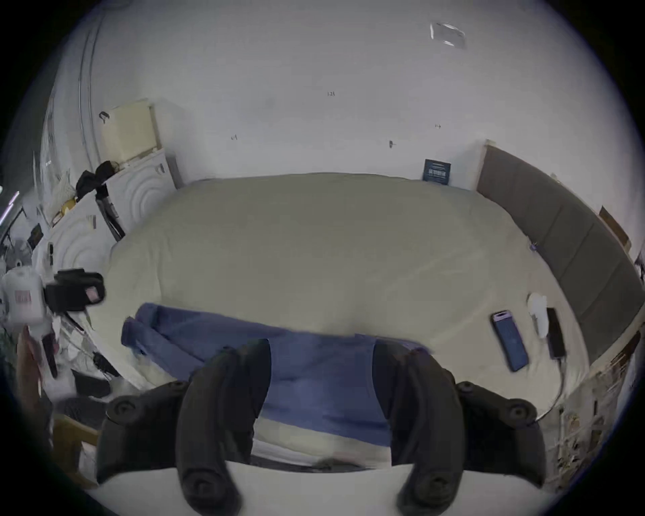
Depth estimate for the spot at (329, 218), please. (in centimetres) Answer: 62.5cm
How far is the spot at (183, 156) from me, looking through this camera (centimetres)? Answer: 108.3cm
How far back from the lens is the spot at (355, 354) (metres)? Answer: 0.291m
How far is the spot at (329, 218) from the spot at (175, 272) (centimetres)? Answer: 51.8cm
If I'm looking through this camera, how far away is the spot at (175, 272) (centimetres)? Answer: 45.6cm
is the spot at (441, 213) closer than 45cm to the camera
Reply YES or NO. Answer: NO
